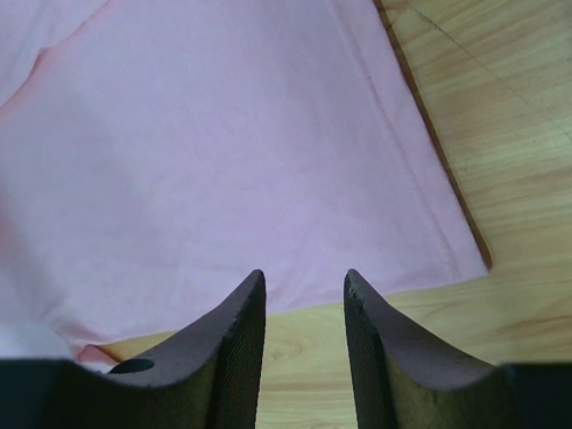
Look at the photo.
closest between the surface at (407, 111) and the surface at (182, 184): The surface at (407, 111).
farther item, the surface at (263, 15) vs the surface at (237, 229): The surface at (237, 229).
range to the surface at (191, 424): 5.4 cm.
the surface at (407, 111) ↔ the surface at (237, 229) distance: 14.5 cm.
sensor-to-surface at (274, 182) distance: 29.1 cm.
